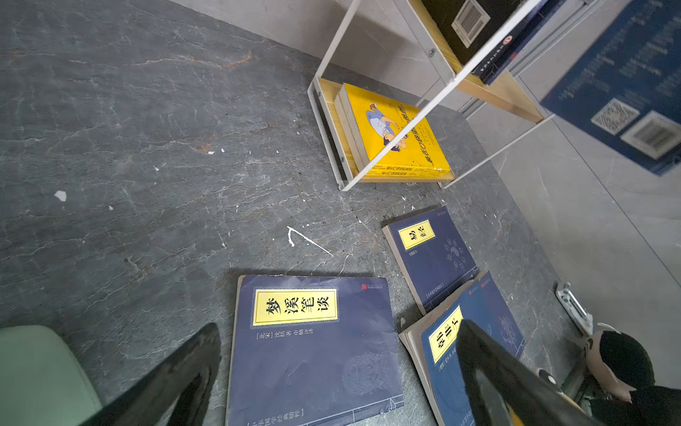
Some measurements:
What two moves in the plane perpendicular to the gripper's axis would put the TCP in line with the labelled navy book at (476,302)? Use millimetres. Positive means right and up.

223, -220

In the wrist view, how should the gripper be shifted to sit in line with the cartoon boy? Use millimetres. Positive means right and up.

71, 21

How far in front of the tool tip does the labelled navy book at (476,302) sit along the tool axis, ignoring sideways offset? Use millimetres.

212

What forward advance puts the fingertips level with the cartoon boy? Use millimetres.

351

